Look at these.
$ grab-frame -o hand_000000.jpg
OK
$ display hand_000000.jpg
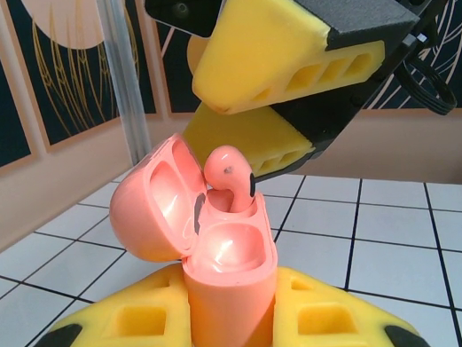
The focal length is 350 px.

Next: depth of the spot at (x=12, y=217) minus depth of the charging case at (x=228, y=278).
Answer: Approx. 52.0 centimetres.
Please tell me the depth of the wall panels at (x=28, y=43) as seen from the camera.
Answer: Approx. 59.7 centimetres.
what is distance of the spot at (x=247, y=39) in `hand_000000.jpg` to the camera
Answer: Approx. 9.8 centimetres.
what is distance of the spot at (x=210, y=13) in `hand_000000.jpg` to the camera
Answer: Approx. 17.9 centimetres.
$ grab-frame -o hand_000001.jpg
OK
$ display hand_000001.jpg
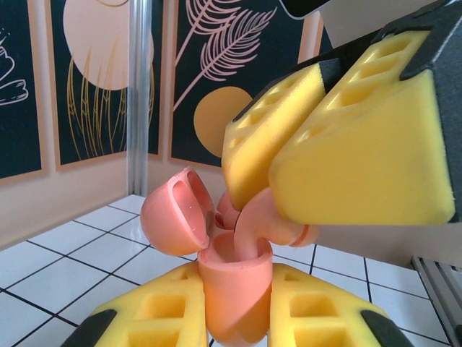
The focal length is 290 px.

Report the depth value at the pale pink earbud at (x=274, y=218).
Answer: Approx. 7.1 centimetres.
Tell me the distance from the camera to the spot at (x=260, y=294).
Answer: Approx. 7.3 centimetres.
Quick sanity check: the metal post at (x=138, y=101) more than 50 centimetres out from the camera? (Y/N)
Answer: Y.
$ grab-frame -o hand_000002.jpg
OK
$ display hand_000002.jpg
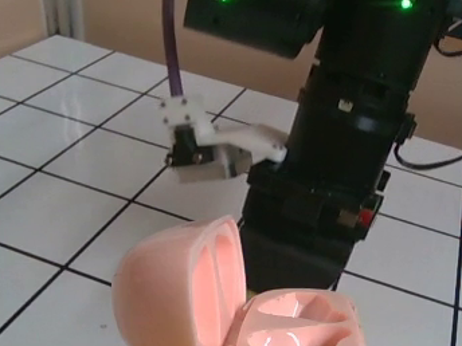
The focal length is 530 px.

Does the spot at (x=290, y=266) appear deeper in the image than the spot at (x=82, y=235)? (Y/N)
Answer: N.
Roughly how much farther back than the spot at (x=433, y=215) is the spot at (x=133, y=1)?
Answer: Approx. 29.3 centimetres.
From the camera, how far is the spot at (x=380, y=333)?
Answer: Approx. 38.5 centimetres.
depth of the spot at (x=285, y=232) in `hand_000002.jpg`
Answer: Approx. 28.5 centimetres.
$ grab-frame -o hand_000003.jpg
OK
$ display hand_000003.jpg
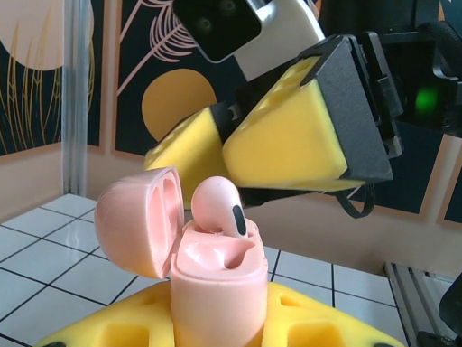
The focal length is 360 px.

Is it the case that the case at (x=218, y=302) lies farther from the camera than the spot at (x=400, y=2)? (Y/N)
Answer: N.
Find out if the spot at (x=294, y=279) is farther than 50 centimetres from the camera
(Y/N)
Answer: Y.
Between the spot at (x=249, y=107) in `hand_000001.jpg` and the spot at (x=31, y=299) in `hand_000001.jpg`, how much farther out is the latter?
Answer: Approx. 27.9 centimetres.
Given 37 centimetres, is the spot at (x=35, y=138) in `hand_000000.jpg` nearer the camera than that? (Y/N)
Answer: N.
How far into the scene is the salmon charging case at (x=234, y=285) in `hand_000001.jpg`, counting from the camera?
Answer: Approx. 7.1 centimetres.
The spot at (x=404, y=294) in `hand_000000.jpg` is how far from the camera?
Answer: Approx. 37.7 centimetres.
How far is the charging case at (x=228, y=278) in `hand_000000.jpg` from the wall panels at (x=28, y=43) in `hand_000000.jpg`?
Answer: Approx. 68.2 centimetres.
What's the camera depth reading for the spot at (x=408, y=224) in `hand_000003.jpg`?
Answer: Approx. 70.5 centimetres.
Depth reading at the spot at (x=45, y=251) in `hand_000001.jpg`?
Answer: Approx. 49.7 centimetres.
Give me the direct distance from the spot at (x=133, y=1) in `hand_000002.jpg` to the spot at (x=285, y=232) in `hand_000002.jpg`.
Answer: Approx. 62.3 centimetres.
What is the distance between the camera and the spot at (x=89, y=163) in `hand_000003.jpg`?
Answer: Approx. 85.4 centimetres.
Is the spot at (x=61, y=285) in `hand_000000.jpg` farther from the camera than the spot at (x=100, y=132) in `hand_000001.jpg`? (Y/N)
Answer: N.
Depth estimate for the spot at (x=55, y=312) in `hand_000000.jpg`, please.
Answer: Approx. 40.6 centimetres.
